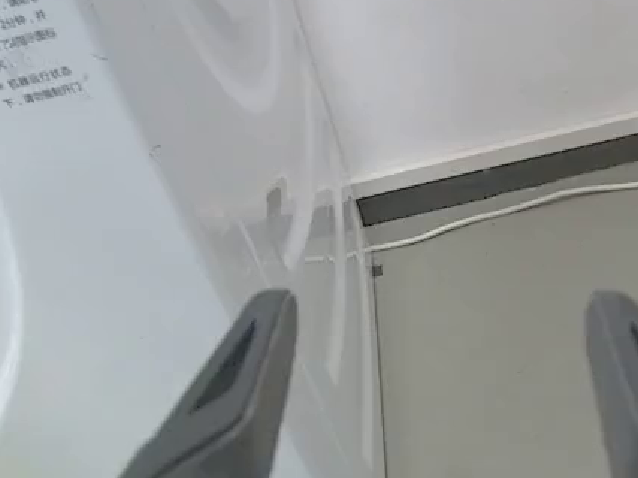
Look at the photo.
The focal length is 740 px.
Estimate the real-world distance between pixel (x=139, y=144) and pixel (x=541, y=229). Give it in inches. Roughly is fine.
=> 25 inches.
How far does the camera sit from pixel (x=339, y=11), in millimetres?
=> 799 millimetres.
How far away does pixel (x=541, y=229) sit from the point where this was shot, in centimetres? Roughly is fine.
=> 84 centimetres.
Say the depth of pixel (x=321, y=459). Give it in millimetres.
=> 417 millimetres.
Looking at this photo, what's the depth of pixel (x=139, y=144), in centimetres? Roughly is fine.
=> 29 centimetres.
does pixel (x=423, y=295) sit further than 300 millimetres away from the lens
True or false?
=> True.
